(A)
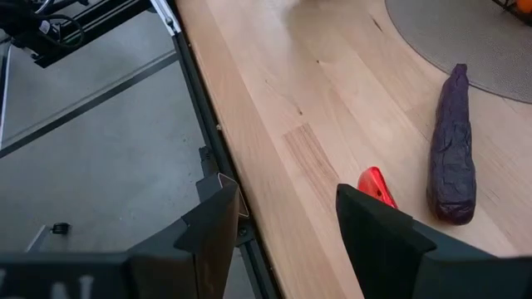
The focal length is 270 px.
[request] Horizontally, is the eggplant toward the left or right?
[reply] right
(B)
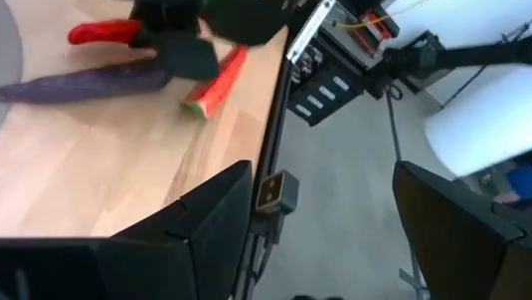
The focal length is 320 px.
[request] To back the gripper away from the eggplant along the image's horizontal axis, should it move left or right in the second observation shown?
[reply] right
